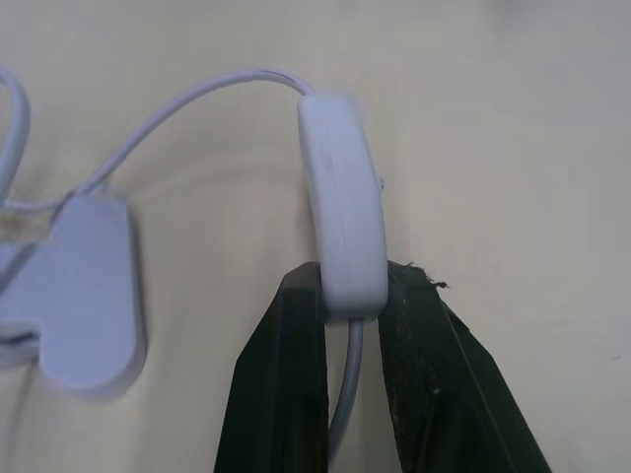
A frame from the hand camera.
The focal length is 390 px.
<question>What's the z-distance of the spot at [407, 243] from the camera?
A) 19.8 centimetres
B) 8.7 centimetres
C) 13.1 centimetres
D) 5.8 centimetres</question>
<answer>C) 13.1 centimetres</answer>
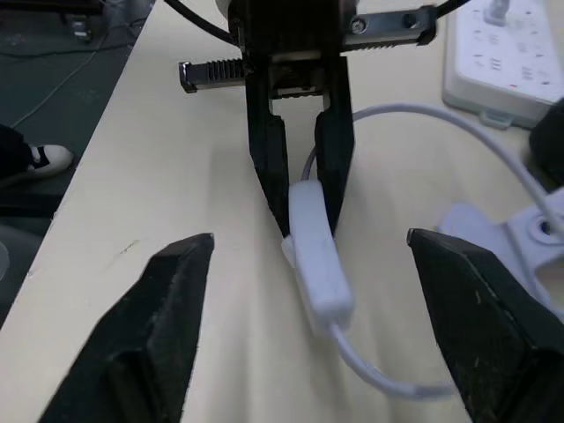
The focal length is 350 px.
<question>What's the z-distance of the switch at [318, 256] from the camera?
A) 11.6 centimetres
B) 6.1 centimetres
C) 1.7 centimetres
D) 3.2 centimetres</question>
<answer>A) 11.6 centimetres</answer>
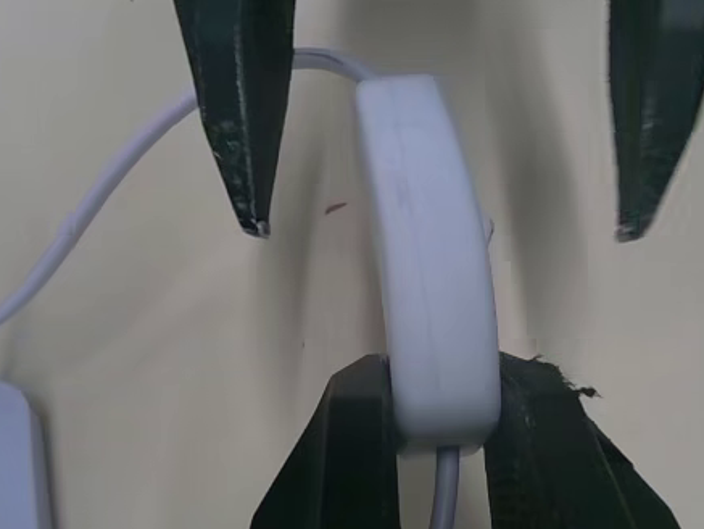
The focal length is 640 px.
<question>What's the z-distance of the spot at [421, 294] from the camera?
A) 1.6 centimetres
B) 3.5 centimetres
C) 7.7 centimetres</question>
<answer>C) 7.7 centimetres</answer>
